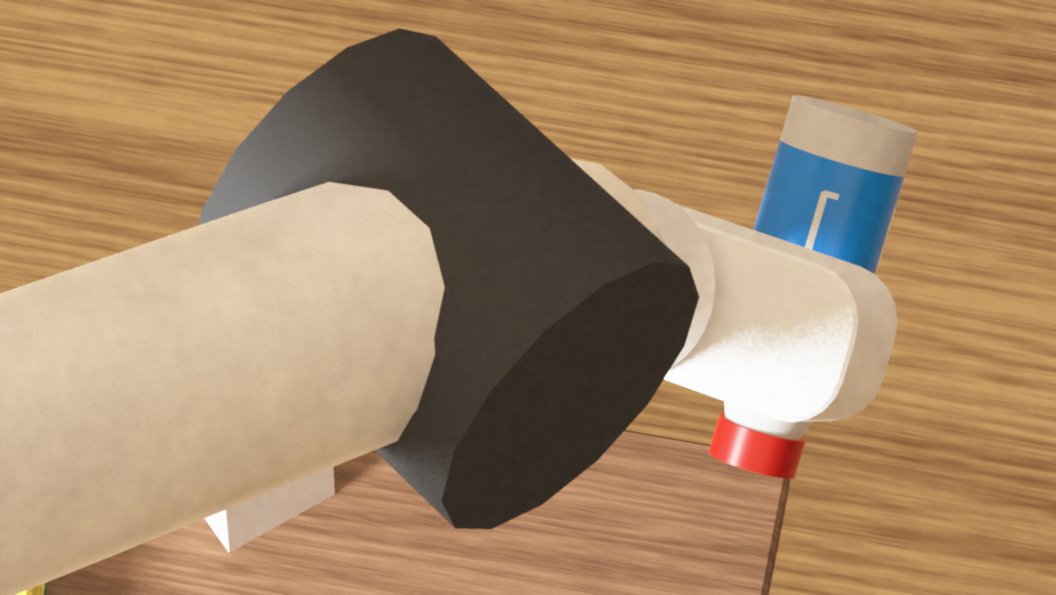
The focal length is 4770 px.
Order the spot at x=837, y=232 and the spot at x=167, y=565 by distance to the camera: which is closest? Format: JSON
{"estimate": "spot at x=837, y=232"}

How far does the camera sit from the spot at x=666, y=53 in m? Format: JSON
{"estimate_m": 2.90}

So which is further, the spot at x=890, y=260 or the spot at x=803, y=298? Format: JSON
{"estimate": "spot at x=890, y=260"}

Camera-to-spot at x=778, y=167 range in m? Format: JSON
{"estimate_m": 1.56}

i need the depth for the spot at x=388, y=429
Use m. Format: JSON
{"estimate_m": 1.30}

